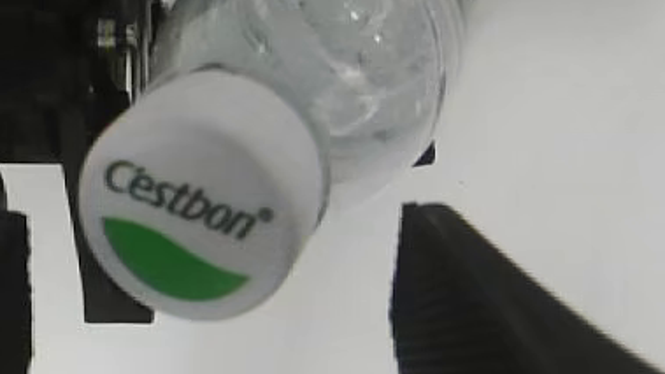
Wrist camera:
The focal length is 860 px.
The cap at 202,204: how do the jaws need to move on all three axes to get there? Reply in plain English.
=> To bring the fingertips to the cap at 202,204, the gripper must move 0.1 cm left, 1.0 cm up and 0.3 cm forward.
